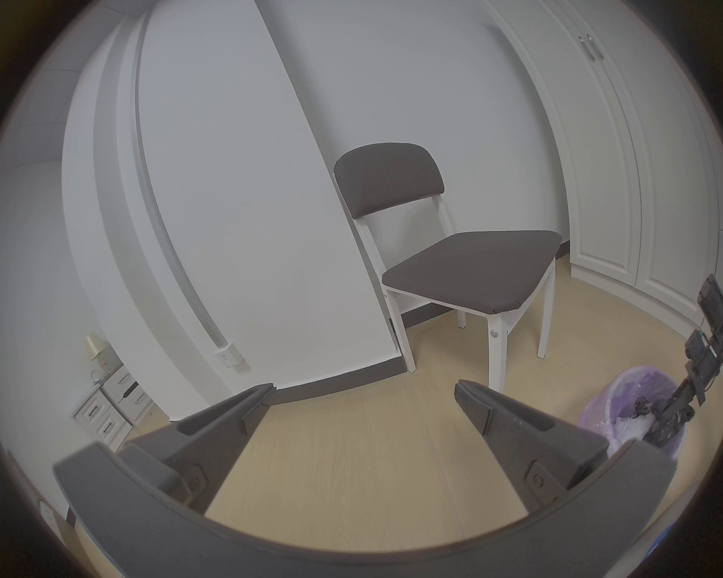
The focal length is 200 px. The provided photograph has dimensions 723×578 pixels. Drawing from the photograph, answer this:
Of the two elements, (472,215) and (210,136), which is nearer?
(210,136)

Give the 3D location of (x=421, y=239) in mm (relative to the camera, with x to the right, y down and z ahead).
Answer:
(281, -232, 844)

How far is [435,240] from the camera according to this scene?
84.9 centimetres

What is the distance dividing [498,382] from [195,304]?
3.086 ft

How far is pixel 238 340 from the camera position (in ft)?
2.199

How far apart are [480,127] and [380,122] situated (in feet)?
1.627

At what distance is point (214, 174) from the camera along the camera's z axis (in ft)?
1.523

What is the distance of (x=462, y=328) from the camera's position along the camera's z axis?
0.821m

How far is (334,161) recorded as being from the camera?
0.713m

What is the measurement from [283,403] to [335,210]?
0.835 metres

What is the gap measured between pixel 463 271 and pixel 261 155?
0.618 meters

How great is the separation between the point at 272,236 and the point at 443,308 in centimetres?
85.5

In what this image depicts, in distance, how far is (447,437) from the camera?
44.4 centimetres

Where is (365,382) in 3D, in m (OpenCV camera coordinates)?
(0.023, 0.368, 0.739)

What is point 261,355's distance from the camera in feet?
2.278

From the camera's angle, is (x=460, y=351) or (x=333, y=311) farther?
(x=460, y=351)

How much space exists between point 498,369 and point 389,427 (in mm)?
413

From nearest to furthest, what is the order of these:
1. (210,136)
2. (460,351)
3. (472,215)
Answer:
(210,136)
(460,351)
(472,215)

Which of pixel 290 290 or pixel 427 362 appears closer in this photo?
pixel 290 290

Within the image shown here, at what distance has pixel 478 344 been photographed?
70.3 cm

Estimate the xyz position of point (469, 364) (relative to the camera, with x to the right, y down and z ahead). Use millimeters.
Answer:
(408, 275, 640)

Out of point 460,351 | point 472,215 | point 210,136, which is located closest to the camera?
point 210,136

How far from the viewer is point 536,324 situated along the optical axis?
0.634 metres
